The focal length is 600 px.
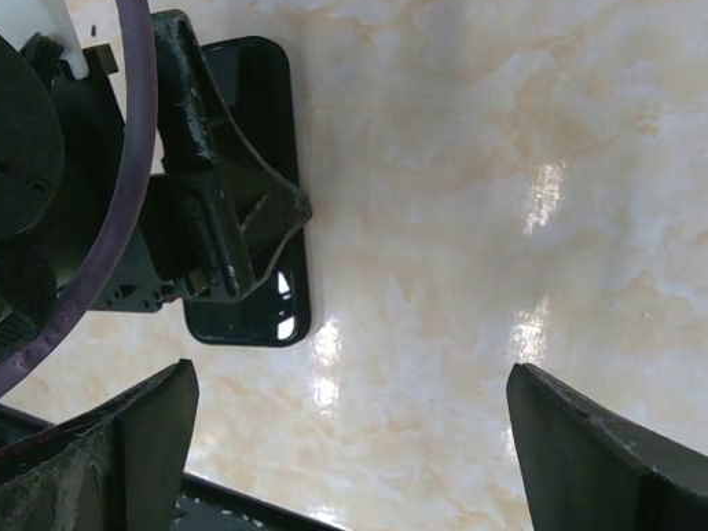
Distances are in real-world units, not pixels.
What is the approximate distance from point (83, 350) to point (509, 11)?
325 mm

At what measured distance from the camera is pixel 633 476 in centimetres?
8.0

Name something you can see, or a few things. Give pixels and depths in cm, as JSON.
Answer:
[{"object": "phone", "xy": [263, 90], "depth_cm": 28.8}]

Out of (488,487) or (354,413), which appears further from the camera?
(354,413)

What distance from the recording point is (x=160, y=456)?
12.0cm

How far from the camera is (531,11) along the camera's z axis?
0.238 m

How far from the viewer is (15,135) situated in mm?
112

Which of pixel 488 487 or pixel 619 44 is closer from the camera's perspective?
pixel 619 44

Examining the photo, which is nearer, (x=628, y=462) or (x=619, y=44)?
(x=628, y=462)

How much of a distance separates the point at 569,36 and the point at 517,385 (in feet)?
0.517

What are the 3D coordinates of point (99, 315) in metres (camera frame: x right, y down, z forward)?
(-0.161, 0.032, 0.379)

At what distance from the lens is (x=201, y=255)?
0.217m

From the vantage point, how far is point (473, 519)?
0.278m

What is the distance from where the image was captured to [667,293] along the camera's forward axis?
0.228 metres

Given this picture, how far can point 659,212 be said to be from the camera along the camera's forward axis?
22.6 centimetres

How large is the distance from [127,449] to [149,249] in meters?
0.112

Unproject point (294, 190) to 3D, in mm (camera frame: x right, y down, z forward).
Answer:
(-27, -35, 281)

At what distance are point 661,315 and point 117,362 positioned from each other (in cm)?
31.3
